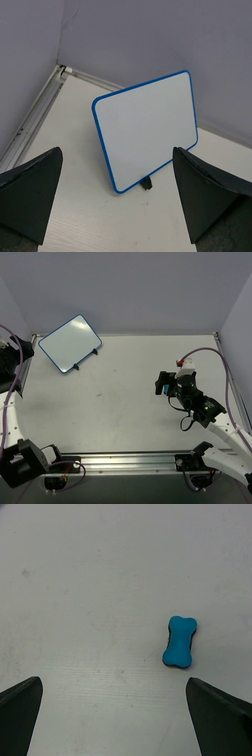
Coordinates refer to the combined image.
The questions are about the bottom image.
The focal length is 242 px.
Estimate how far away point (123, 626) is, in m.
0.370
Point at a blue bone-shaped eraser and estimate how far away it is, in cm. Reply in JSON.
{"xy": [180, 642], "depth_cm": 32.5}
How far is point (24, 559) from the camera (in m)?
0.444
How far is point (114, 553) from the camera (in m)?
0.408
